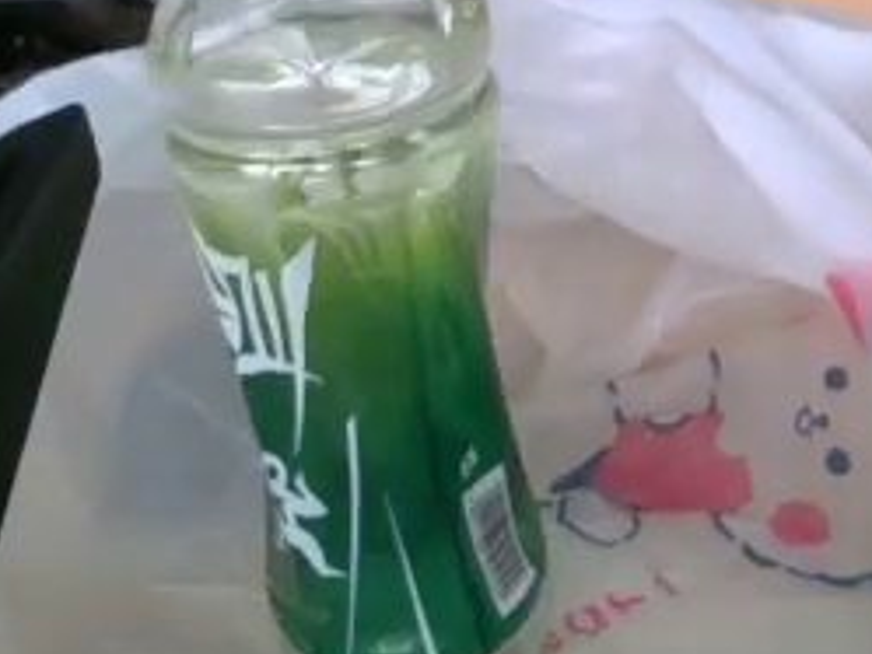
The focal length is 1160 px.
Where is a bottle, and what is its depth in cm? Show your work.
Position in the image: (341, 257)
Edges: (185, 205), (491, 166)
Size in the image = sqrt((491 - 185)^2 + (205 - 166)^2) = 308 px
Actual size ≈ 6.0 cm
Distance from the camera = focal length * actual size / size in the image = 1160 * 6.0 / 308 = 22.6 cm
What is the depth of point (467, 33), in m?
0.22
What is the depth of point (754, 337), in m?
0.35
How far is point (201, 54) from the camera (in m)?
0.21
